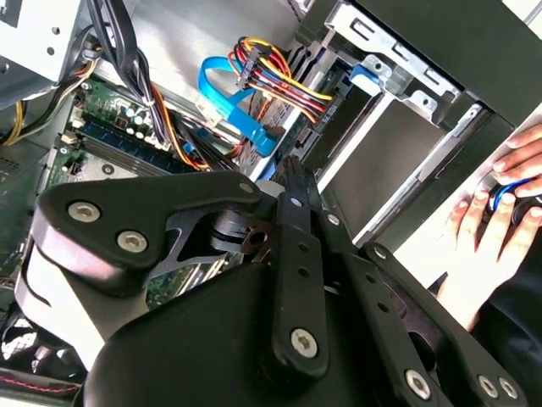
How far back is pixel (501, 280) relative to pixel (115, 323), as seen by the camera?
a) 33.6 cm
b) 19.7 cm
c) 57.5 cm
a)
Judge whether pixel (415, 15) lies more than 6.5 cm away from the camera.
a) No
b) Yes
b)
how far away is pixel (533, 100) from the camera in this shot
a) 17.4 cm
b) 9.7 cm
a)
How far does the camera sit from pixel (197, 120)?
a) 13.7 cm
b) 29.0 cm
b)
